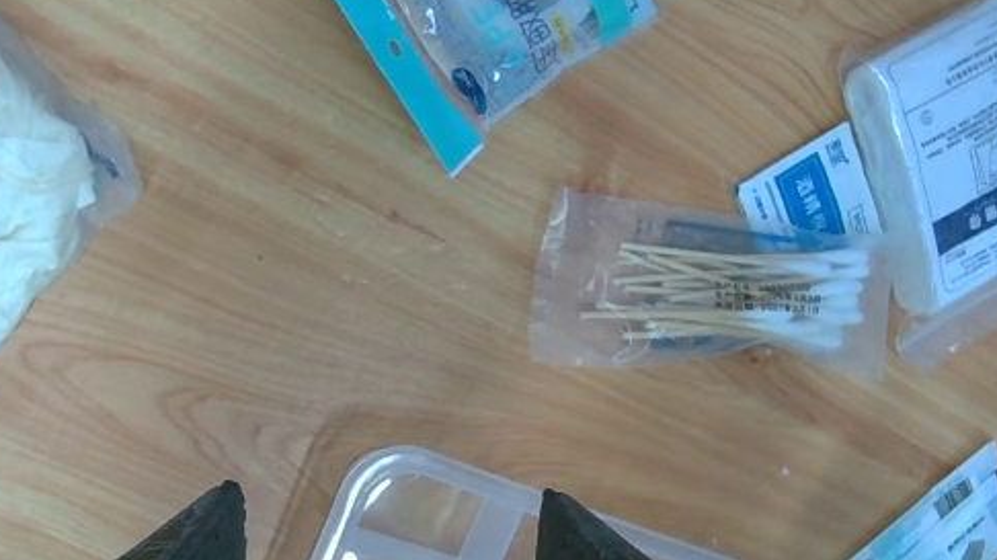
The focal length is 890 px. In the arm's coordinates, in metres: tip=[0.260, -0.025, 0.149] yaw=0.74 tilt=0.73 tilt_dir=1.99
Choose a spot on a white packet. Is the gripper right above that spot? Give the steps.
White packet: pixel (944, 95)
Where the gripper would land: (264, 373)
Error right in the picture ≈ 0.232 m
Error up in the picture ≈ 0.095 m
Picture right, in the arm's axes = (cos(yaw), sin(yaw)) = (cos(0.74), sin(0.74)) = (0.738, 0.674)
Picture up, in the arm's axes = (-sin(yaw), cos(yaw)) = (-0.674, 0.738)
Move = error right × picture right + error up × picture up = 0.232 × (0.738, 0.674) + 0.095 × (-0.674, 0.738) = (0.107, 0.226) m
New position = tip + move = (0.260, -0.025) + (0.107, 0.226) = (0.367, 0.201) m
Distance to move = √(0.107² + 0.226²) = 0.250 m
Lined up (within 0.02 m)? 0.250 ≥ 0.02, so no
